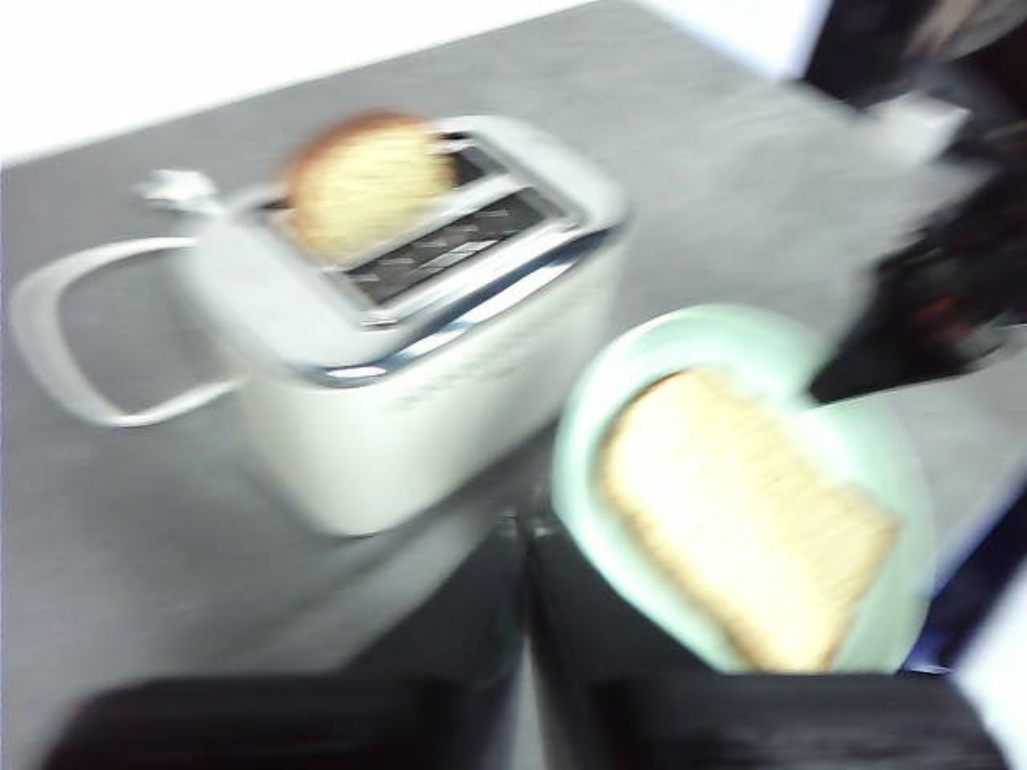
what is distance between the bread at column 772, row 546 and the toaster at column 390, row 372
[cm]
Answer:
Straight line: 19.3 cm.
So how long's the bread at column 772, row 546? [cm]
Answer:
It comes to about 13.7 cm.
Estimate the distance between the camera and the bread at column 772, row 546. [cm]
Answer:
Around 31.3 cm.
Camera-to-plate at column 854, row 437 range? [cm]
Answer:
I'd estimate 35.4 cm.
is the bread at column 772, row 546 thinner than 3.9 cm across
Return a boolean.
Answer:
False
